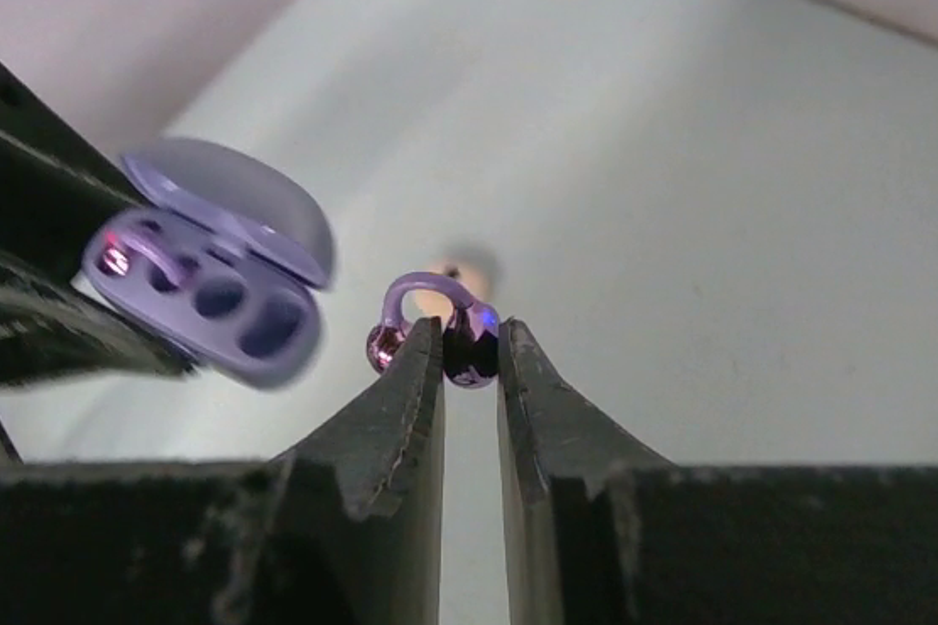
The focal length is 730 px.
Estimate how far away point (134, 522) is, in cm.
3.3
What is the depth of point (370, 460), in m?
0.078
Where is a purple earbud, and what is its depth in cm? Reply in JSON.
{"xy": [472, 328], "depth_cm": 13.9}
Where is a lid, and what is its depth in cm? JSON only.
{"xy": [198, 179], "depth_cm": 16.8}
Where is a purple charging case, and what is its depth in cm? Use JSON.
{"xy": [239, 222], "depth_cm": 16.9}
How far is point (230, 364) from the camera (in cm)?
17.2
